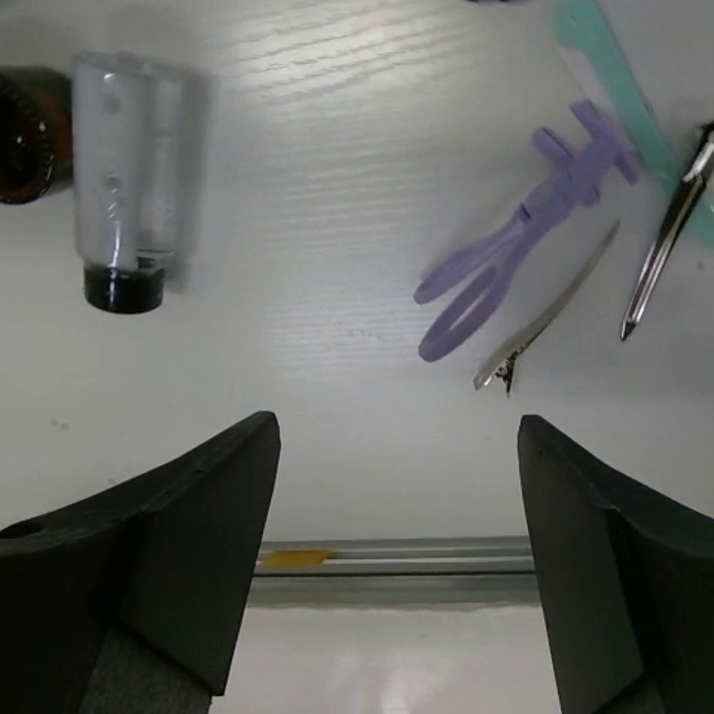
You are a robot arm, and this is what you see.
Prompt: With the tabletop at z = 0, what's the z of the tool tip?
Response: 10.2 cm

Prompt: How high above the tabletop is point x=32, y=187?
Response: 3.1 cm

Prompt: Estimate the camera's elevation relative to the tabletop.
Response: 22.5 cm

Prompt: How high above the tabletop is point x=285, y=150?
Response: 0.0 cm

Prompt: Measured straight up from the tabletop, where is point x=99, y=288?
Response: 3.1 cm

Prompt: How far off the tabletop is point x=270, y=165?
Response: 0.0 cm

